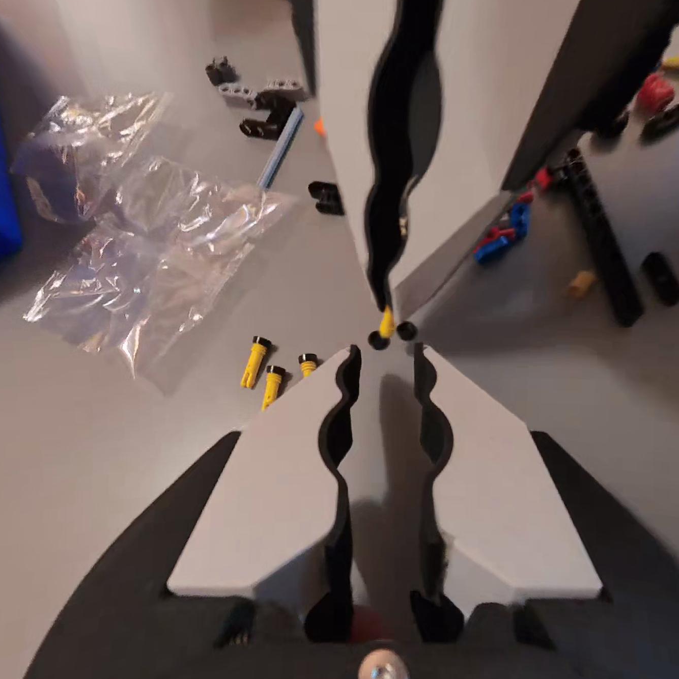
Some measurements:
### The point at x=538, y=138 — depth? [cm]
8.4 centimetres.

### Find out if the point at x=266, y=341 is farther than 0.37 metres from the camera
Nope.

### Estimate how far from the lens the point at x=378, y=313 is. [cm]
18.2 centimetres.

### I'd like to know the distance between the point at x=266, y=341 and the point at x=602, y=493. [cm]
14.0 centimetres.

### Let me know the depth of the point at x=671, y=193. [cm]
17.3 centimetres.

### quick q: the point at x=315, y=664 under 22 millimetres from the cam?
Nope.

